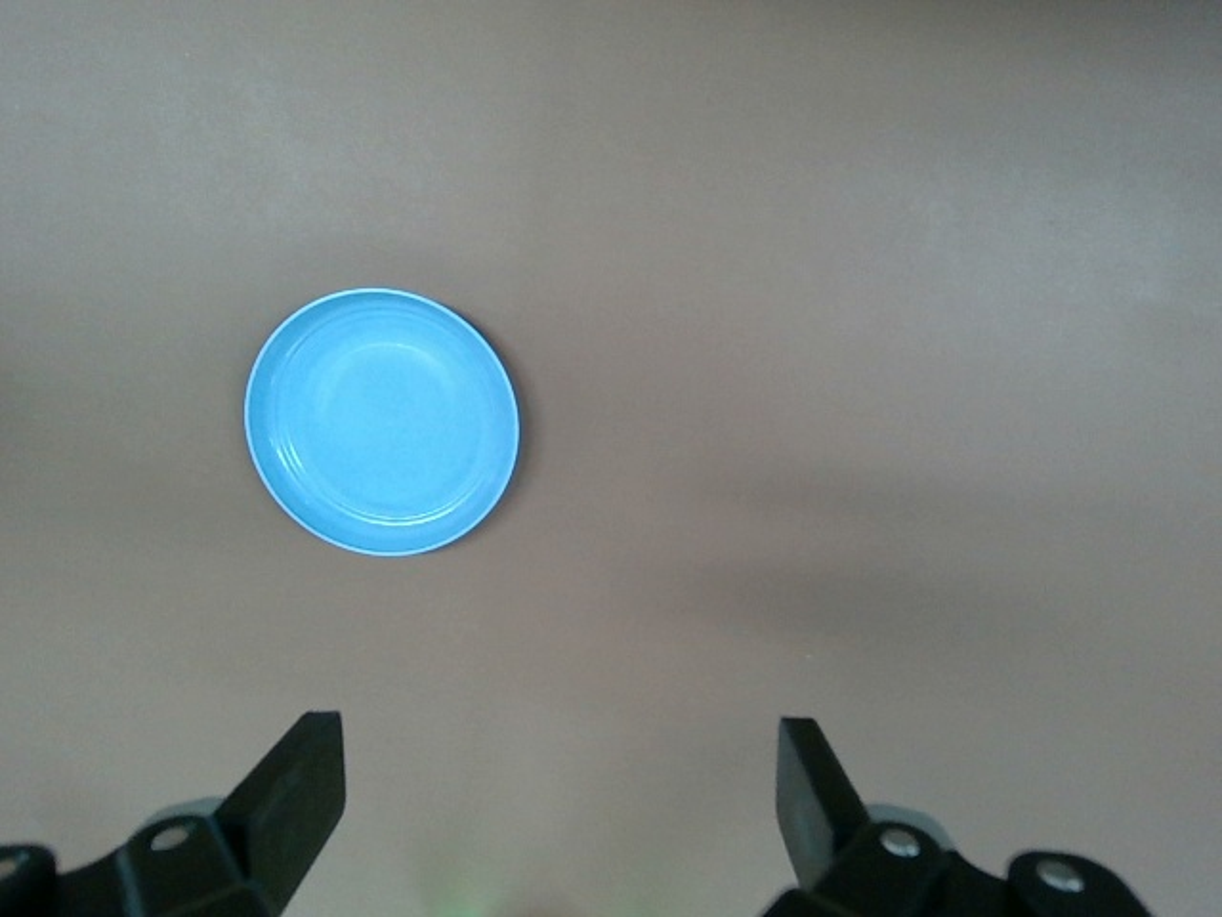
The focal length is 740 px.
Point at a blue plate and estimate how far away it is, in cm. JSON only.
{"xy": [379, 400], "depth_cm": 54.9}
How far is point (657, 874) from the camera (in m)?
0.658
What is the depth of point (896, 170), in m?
0.532
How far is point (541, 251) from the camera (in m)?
0.537
